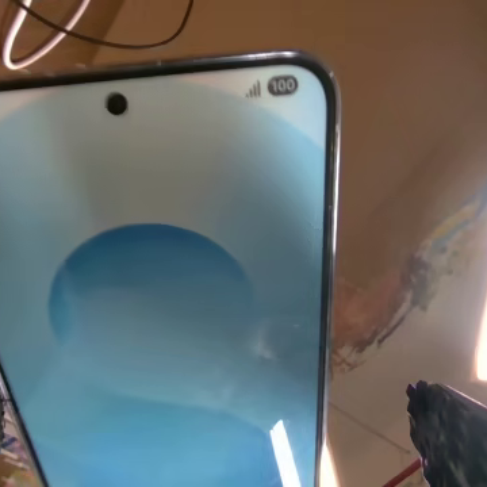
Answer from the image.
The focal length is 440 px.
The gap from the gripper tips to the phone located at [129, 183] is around 5.0cm.
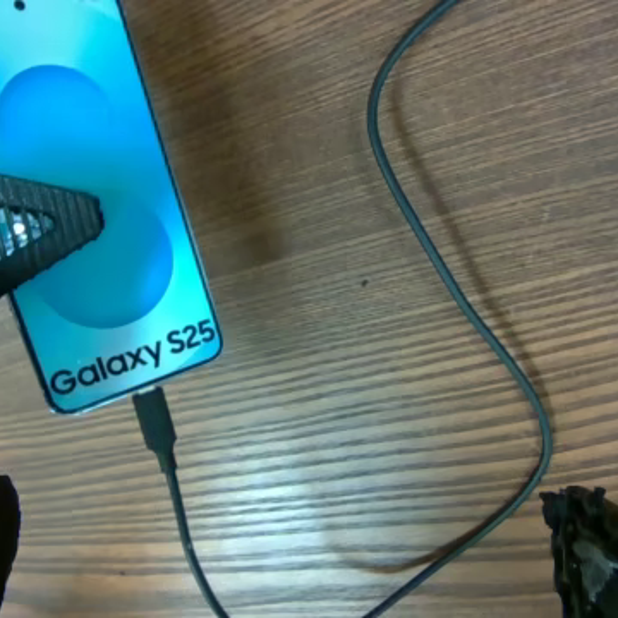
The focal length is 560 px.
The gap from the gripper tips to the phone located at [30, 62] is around 17.0cm.
